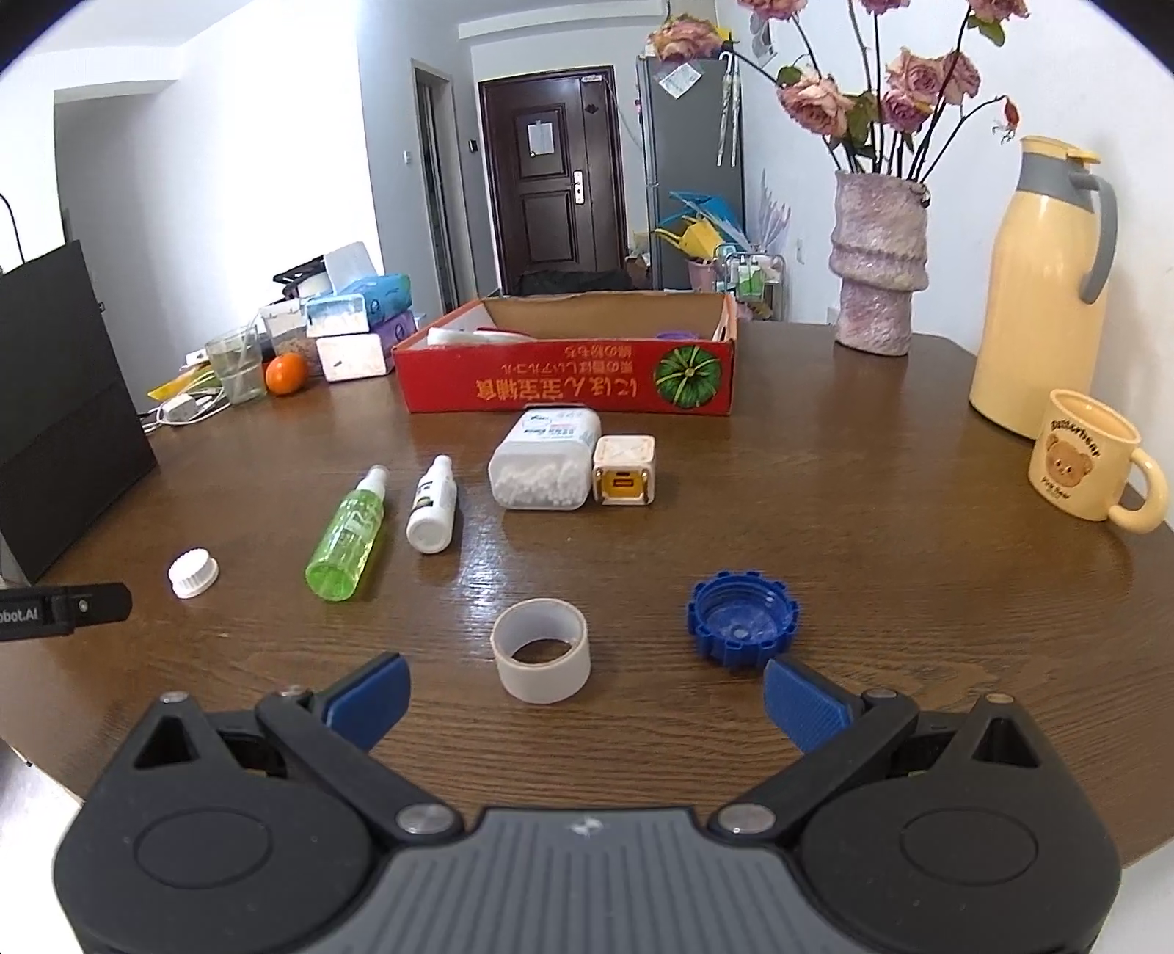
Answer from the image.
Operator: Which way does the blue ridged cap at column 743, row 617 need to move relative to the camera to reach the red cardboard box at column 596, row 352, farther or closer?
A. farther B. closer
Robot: A.
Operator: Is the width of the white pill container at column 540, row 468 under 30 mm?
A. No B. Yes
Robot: A.
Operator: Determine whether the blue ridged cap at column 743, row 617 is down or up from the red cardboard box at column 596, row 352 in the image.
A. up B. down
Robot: B.
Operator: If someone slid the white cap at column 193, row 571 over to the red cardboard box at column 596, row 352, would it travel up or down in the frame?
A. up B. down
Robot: A.
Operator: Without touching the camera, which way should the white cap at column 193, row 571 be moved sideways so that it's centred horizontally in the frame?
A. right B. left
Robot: A.
